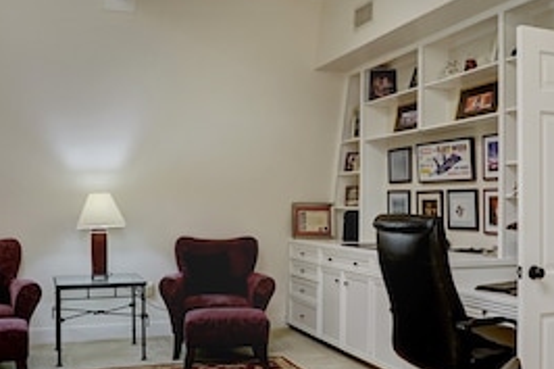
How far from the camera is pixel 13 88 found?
17.9 ft

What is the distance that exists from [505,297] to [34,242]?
3.77 metres

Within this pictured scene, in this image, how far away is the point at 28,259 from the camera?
5472mm

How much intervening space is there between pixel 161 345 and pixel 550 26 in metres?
3.72

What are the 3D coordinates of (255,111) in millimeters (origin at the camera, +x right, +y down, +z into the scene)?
(-173, -636, 6105)

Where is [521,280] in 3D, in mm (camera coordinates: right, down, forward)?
(1082, 423, 2883)

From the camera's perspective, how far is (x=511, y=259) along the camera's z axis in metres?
3.85

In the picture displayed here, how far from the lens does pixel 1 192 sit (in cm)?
542

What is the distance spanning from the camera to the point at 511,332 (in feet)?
12.5

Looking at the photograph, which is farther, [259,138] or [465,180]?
[259,138]

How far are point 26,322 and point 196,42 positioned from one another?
274cm

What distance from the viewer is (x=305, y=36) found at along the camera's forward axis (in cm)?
623

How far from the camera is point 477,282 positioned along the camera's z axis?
3721mm

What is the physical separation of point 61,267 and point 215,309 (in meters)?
1.54

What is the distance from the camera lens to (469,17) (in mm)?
4354

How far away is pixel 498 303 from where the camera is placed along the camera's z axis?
10.4ft

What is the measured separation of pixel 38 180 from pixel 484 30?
11.6 feet

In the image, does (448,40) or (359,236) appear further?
(359,236)

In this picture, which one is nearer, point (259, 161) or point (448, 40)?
point (448, 40)

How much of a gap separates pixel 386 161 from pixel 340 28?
3.87 ft

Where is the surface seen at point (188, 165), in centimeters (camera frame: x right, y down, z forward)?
(-73, -15, 589)
